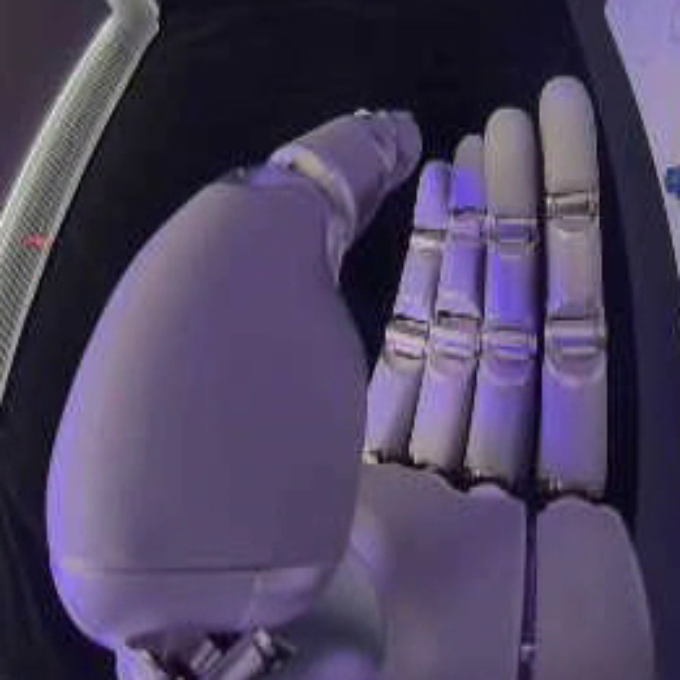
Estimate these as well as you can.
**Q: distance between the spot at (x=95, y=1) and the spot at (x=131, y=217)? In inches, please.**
43.0

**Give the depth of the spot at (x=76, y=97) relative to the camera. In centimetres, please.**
107.3

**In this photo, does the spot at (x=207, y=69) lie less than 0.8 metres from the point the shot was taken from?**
No.

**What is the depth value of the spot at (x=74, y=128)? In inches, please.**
42.4

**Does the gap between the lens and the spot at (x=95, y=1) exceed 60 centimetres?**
Yes.

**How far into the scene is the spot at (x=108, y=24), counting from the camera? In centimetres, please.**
113.3

